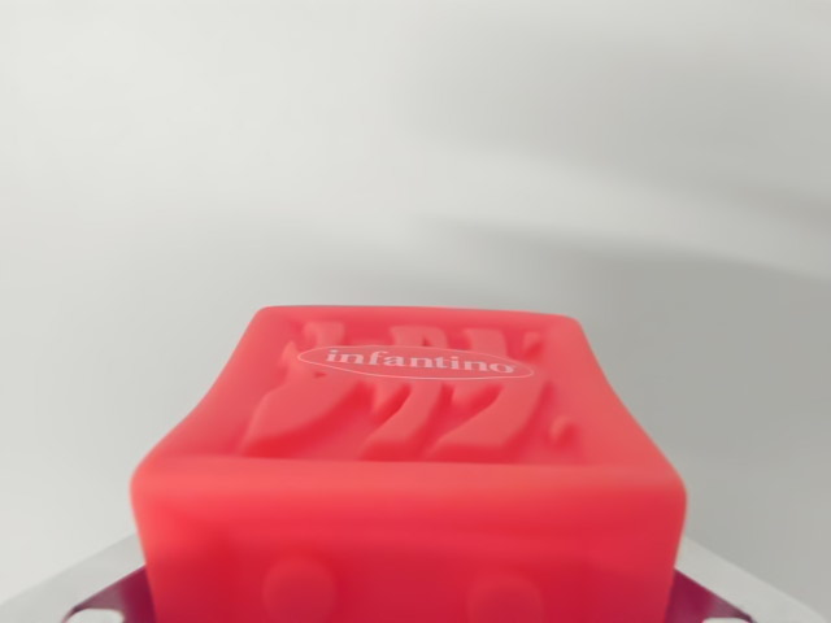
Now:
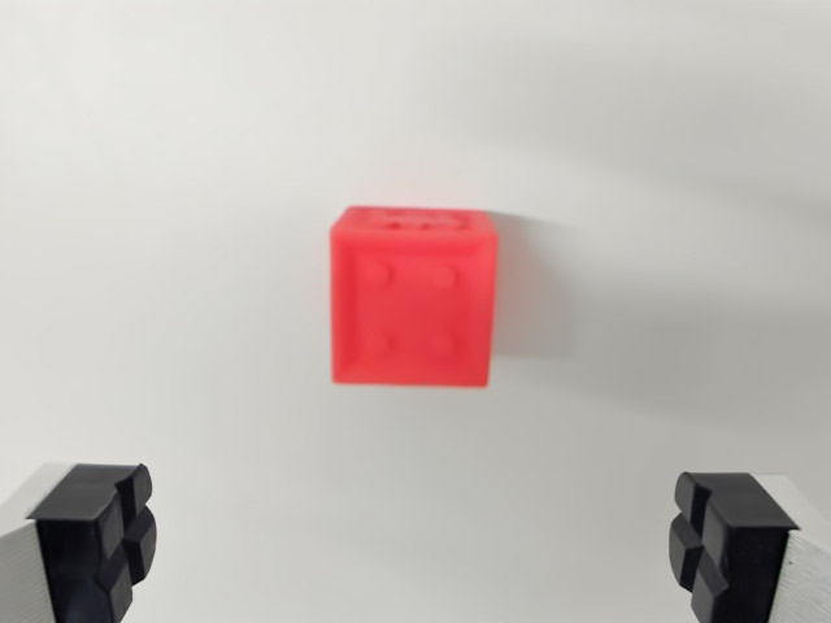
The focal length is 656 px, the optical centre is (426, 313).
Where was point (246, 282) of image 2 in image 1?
[221, 313]
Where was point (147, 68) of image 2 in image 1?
[97, 57]
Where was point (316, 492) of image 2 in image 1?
hidden
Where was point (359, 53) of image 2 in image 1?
[354, 38]
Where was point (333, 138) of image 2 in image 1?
[323, 141]
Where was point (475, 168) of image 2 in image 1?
[495, 176]
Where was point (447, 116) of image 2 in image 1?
[461, 114]
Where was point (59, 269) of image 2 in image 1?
out of view
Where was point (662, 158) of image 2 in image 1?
[721, 164]
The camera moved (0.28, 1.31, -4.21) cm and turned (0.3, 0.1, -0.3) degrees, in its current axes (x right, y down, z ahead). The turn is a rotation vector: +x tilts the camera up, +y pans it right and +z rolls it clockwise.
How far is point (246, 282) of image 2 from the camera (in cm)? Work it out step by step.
In image 1: (221, 313)
Lens distortion: small
Corrected for the turn = (221, 313) rotated by (-0.3, -0.1, 0.3) degrees = (220, 315)
Parallax in y = 315 − 282 = 33 px
Pixels from centre = 315 − 313 = 2 px
Depth = (focal length × move down − pixels from centre × move ahead) / parallax = (656 × 1.31 − 2 × (-4.21)) / 33 = (859.36 − (-8.42)) / 33 = 867.78 / 33 = 26.3 cm
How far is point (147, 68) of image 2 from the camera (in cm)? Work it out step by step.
In image 1: (97, 57)
Lens distortion: small
Corrected for the turn = (97, 57) rotated by (-0.3, -0.1, 0.3) degrees = (98, 59)
Parallax in x = 98 − 147 = -49 px
Pixels from centre = 98 − 426 = -328 px
Depth = (focal length × move right − pixels from centre × move ahead) / parallax = (656 × 0.28 − (-328) × (-4.21)) / (-49) = (183.68 − 1380.88) / (-49) = -1197.2 / (-49) = 24.4 cm
